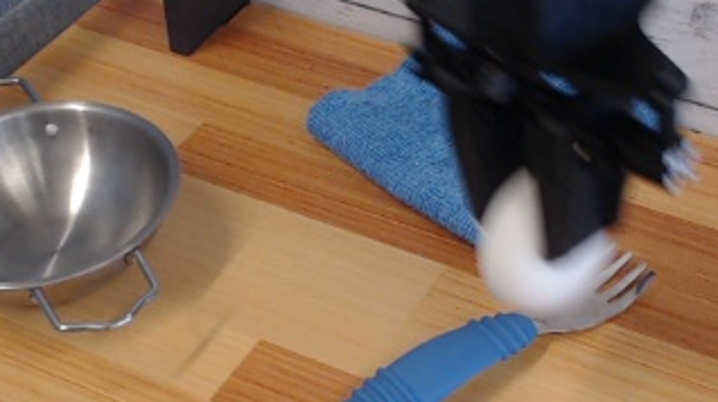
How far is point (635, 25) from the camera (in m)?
0.369
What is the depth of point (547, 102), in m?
0.377
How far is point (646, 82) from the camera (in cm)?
34.5
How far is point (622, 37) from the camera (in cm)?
36.5
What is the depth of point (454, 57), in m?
0.402
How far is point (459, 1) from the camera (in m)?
0.391
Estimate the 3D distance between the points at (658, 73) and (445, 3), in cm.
7.5
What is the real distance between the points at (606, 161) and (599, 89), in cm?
2.4
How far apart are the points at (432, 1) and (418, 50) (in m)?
0.020
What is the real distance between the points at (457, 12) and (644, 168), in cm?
7.3
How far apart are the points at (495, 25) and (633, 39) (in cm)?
3.7
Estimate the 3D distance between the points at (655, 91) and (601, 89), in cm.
1.5
